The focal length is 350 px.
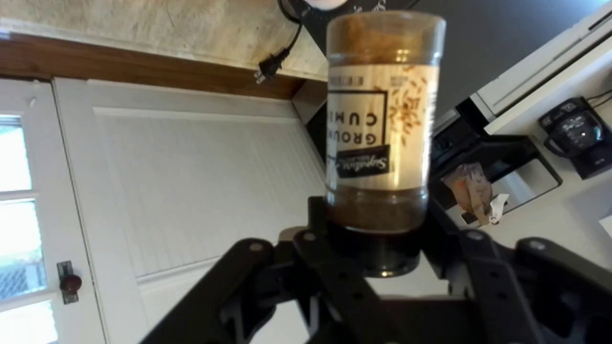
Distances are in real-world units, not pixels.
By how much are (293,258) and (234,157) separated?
1.65 meters

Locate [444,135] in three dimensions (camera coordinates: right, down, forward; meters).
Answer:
(0.567, -0.163, 1.454)

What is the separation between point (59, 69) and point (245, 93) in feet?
2.83

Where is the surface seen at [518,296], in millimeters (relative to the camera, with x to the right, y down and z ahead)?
(52, 30, 87)

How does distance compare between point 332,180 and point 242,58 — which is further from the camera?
point 242,58

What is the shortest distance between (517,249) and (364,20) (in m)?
0.09

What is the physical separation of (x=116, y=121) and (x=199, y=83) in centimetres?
44.7

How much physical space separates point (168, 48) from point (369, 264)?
40.1 cm

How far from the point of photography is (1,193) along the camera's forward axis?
3.798 ft

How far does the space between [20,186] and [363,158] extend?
4.839ft

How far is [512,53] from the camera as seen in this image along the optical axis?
1.088 feet

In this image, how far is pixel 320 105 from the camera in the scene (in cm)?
204.1

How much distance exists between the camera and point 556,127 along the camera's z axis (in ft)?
4.70

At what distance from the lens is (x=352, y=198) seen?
5.21 inches

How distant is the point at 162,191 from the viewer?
143.1 centimetres

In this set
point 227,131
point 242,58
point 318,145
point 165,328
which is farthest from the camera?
point 318,145

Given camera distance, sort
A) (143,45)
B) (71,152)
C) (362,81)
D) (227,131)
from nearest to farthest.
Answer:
(362,81)
(143,45)
(71,152)
(227,131)

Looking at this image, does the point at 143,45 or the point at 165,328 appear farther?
the point at 143,45

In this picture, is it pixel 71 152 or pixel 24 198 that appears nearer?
pixel 24 198

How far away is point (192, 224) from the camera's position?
1.42m

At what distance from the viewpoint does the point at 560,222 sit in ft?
5.39

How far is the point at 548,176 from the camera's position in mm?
1610

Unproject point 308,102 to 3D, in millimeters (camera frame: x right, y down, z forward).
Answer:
(-1, -436, 2114)
